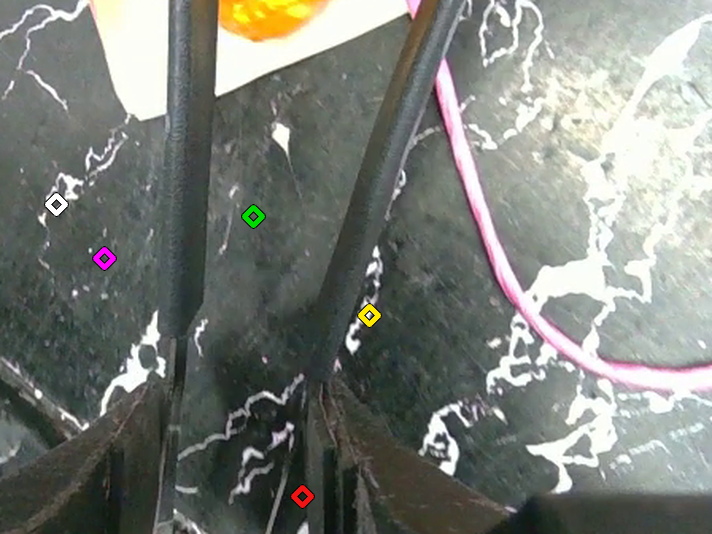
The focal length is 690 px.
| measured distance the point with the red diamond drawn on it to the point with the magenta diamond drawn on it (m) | 0.08 |
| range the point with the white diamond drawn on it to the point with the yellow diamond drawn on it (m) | 0.09 |
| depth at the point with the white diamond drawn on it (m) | 0.18 |
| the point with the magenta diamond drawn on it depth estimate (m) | 0.18 |
